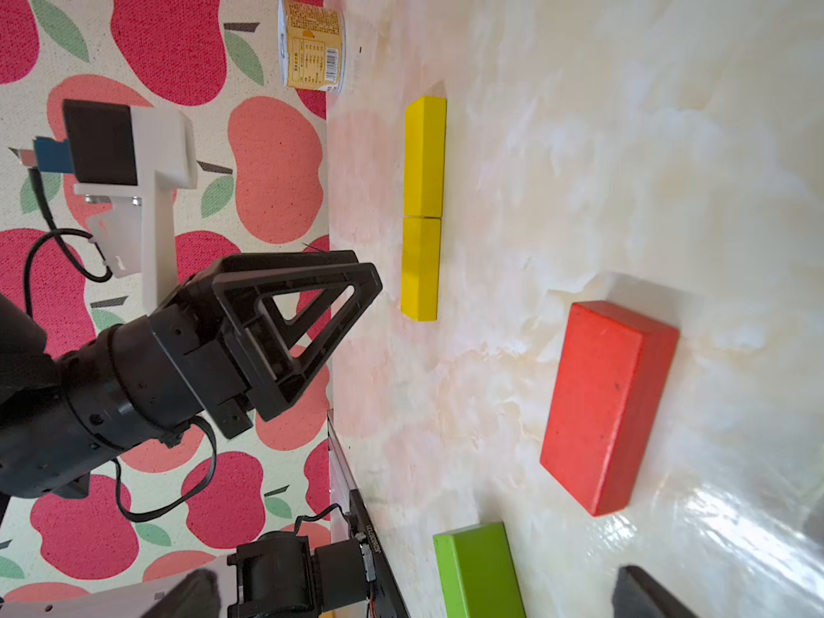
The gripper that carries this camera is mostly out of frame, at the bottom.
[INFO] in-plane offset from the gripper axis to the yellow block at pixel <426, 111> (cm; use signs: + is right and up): [0.7, 9.9]
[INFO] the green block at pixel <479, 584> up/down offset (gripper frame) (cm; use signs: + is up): -9.1
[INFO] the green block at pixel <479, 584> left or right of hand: right
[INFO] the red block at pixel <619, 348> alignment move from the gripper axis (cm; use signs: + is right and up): [5.9, 3.7]
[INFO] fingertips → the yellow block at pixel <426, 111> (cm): 22.7
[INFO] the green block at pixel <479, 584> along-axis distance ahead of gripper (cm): 6.9
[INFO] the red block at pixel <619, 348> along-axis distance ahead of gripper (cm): 4.6
